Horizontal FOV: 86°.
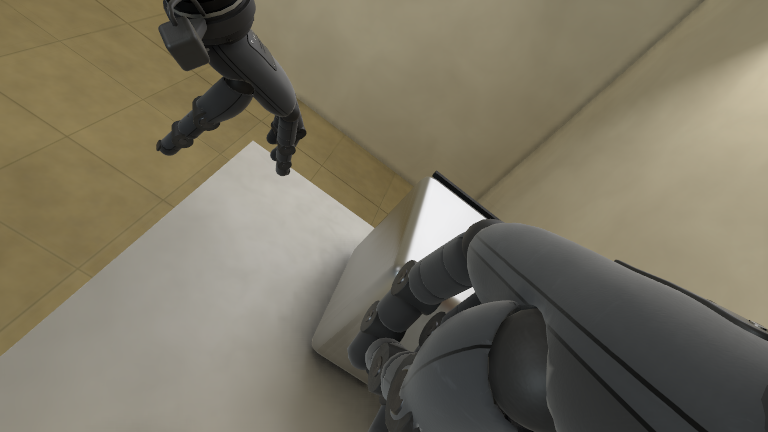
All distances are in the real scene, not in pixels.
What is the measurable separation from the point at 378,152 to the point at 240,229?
2.05 m

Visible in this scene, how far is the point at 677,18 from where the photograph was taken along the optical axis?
1.78 m

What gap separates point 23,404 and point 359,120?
2235 millimetres

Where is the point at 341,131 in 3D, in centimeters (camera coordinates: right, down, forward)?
(-25.7, -51.2, 249.1)

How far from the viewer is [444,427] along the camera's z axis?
3.82 inches

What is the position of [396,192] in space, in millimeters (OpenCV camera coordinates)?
(74, -139, 2436)

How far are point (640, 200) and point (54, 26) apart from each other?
234.1 cm

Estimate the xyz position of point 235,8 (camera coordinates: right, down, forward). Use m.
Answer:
(-0.109, -0.153, 0.303)

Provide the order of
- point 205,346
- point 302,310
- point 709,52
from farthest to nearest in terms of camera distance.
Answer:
point 709,52
point 302,310
point 205,346

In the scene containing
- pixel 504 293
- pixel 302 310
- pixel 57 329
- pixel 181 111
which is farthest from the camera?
pixel 181 111

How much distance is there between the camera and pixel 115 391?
338mm

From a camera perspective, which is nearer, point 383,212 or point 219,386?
point 219,386

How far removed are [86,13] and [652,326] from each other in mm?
2457

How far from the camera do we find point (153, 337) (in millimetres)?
379

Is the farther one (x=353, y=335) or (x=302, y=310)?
(x=302, y=310)

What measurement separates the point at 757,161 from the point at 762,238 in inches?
9.88

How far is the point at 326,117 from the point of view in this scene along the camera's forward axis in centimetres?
246.2

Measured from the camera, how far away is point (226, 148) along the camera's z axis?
73.06 inches

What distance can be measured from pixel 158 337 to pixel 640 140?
1.65m

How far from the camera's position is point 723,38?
1457 mm

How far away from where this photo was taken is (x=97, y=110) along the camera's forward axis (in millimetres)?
1584

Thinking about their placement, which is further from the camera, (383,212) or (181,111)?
(383,212)

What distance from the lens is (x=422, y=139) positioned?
2.39 meters
